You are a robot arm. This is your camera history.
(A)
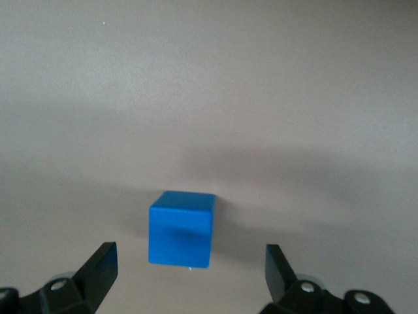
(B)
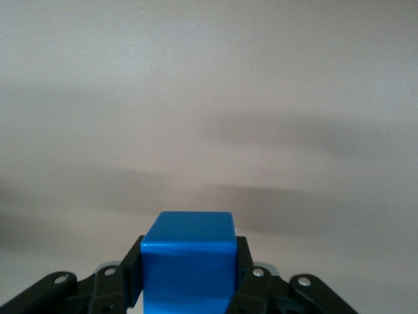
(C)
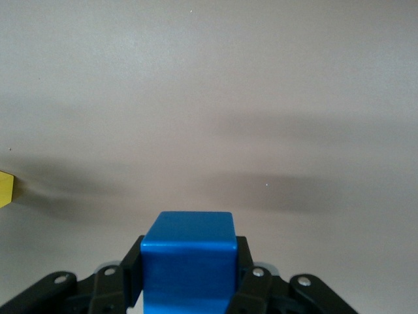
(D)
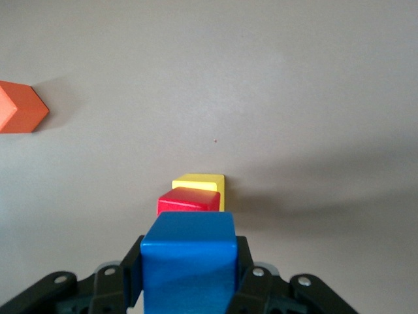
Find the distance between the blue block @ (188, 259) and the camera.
~13.8 cm

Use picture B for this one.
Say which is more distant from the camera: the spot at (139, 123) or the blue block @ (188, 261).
the spot at (139, 123)

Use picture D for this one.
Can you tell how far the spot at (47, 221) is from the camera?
~38.4 cm

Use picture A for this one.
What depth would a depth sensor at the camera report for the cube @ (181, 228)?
~20.2 cm

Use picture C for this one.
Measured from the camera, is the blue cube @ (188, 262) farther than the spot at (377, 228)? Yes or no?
no

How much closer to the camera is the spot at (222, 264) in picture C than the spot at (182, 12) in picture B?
10.4 cm

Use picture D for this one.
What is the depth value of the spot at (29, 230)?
~39.4 cm

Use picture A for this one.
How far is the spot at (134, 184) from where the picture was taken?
~24.7 cm

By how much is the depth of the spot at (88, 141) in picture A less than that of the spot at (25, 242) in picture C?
18.3 cm

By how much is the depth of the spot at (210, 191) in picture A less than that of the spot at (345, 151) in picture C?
10.0 cm

